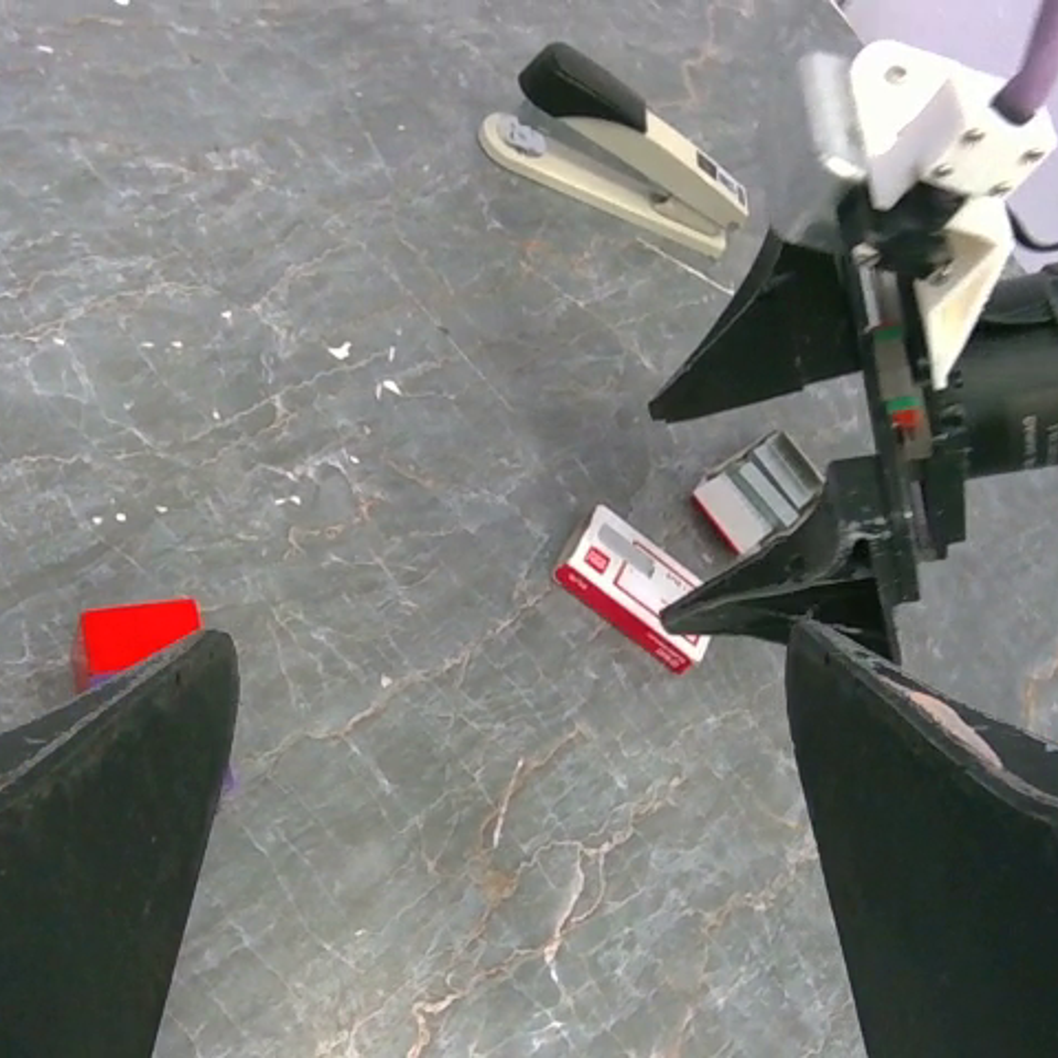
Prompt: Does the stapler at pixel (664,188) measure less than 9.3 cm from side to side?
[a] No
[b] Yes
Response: [b] Yes

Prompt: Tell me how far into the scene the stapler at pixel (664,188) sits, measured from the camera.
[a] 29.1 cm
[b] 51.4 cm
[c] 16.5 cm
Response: [b] 51.4 cm

